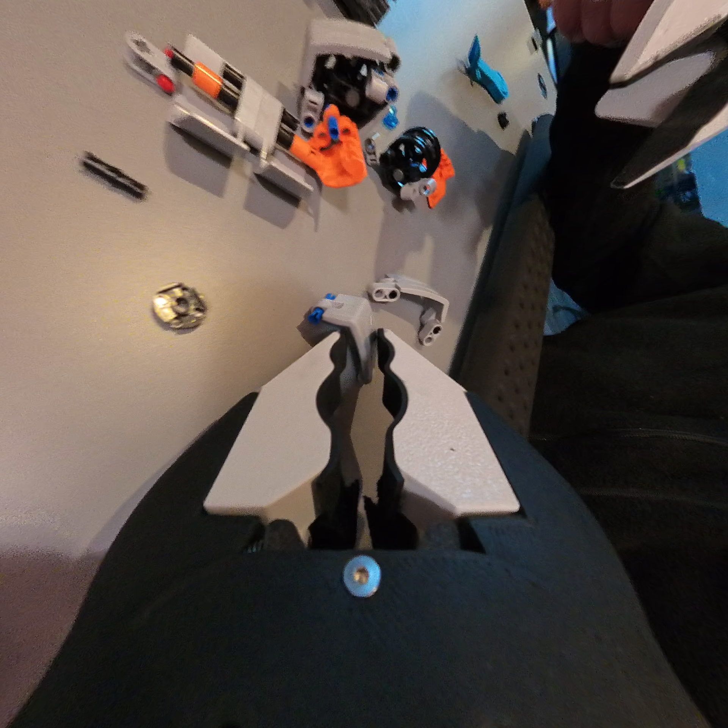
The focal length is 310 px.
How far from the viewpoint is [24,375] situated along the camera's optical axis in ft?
0.27

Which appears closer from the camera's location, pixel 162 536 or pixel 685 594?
pixel 162 536

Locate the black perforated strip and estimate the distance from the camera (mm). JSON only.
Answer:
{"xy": [508, 315], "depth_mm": 236}

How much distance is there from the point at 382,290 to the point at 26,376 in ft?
0.45

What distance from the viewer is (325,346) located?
4.61 inches

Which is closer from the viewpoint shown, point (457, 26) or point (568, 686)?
point (568, 686)

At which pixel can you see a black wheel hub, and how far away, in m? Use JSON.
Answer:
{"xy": [411, 161], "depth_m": 0.180}

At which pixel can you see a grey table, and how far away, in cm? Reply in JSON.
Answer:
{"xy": [98, 394], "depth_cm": 9.2}

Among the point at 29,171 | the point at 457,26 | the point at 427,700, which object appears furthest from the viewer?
the point at 457,26

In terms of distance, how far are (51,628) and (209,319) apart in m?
0.10

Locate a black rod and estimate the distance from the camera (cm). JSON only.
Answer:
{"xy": [112, 175], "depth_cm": 9.7}

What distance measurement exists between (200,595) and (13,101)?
0.14m

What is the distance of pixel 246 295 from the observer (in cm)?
12.6

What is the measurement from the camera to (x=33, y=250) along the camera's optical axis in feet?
0.28

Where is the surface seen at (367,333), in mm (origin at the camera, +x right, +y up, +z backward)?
(2, 14, -140)

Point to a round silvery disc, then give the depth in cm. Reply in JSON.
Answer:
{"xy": [179, 305], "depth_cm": 10.7}

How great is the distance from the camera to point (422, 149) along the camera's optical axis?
17.3 centimetres

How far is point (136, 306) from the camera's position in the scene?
0.332ft

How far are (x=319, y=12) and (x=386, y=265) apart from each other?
14.5cm

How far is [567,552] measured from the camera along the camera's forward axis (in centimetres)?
5.6

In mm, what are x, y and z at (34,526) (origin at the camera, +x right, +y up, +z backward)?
(-87, -43, -81)

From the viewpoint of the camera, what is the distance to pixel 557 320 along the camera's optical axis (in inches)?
18.36
